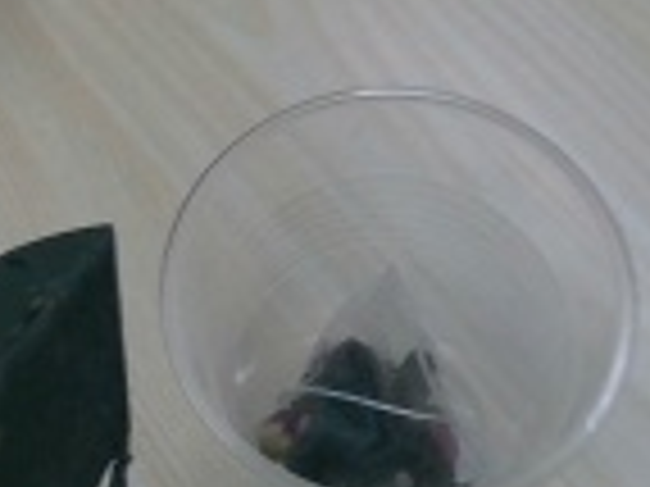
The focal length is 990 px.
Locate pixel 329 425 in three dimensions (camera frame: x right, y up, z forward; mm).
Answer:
(1, -37, 203)

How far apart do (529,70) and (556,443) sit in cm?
16.0

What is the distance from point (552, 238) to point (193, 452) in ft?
0.34

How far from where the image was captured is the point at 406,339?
209 millimetres

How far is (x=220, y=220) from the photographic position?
162 mm

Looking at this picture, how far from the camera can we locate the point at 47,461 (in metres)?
0.08

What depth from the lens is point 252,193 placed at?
0.548ft

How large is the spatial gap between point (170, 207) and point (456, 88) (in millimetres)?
87

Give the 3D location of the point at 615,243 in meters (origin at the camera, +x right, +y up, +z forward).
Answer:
(0.046, 0.000, 0.154)

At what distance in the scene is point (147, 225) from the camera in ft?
0.84

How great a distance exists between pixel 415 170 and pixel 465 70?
112 mm

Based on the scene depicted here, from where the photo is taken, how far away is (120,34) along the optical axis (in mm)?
286

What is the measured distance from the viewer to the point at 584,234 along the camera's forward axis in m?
0.16

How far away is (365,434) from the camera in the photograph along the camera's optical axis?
0.662 ft

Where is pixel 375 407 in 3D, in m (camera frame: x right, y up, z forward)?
(0.011, -0.033, 0.202)

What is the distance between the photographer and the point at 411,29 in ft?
0.94
